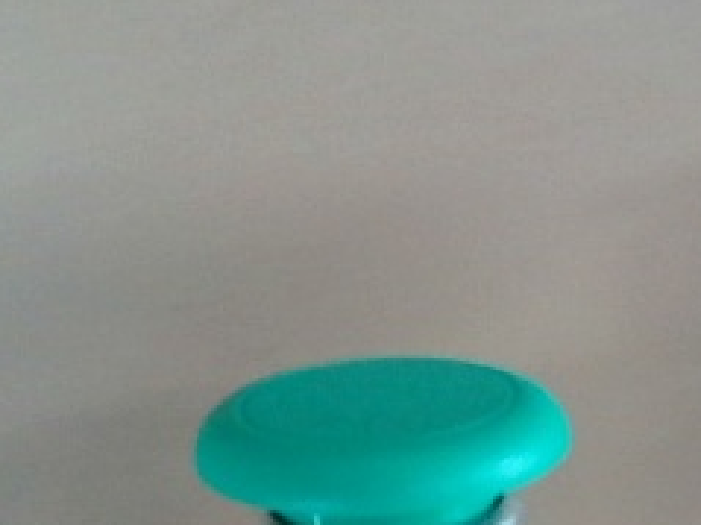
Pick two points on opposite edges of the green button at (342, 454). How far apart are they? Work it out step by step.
Actual size ≈ 3.8 cm
Edge pixels: (195, 454), (564, 454)
Size in pixels = 564 - 195 = 369 px
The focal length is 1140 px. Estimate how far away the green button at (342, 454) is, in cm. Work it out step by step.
Depth = focal length * actual size / size in pixels = 1140 * 3.8 / 369 = 11.7 cm
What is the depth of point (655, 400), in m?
0.242
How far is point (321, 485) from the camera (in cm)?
11.0
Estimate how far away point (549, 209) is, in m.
0.227
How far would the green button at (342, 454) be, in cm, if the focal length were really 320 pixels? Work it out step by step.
Depth = focal length * actual size / size in pixels = 320 * 3.8 / 369 = 3.3 cm
